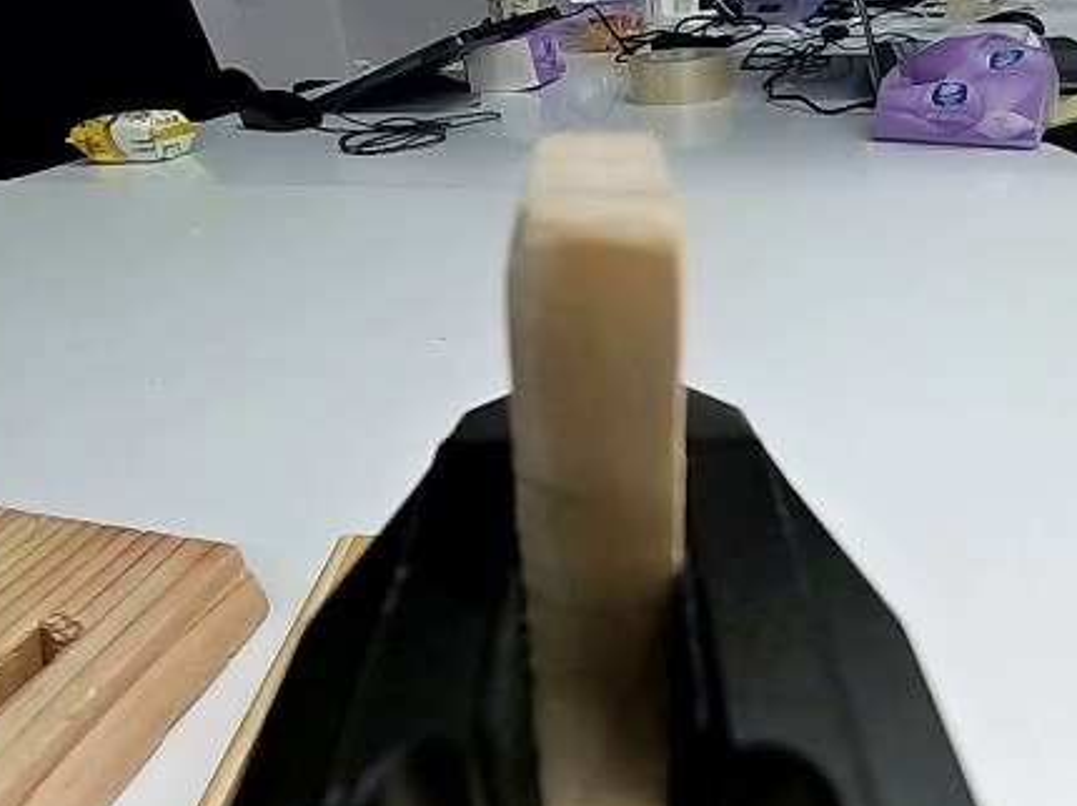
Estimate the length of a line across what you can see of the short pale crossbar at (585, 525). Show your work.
Actual size: about 1.4 cm
Edges: (517, 525), (685, 525)
Size in the image = 685 - 517 = 168 px
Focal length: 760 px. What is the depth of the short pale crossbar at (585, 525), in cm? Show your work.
Depth = focal length * actual size / size in the image = 760 * 1.4 / 168 = 6.3 cm
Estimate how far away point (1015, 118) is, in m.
0.47
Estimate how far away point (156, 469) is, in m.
0.24
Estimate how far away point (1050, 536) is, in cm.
18.8
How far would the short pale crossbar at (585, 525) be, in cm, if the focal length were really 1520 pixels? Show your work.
Depth = focal length * actual size / size in the image = 1520 * 1.4 / 168 = 12.7 cm
